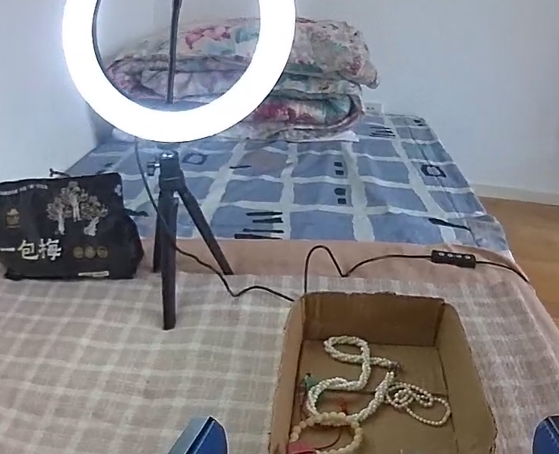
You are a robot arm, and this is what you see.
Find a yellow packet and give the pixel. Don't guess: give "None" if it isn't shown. None
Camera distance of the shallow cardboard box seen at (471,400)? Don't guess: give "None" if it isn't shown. Depth: 37.5 cm.
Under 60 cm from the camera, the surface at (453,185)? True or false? False
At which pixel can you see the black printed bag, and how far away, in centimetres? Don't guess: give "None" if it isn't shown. (58,230), 62.7 cm
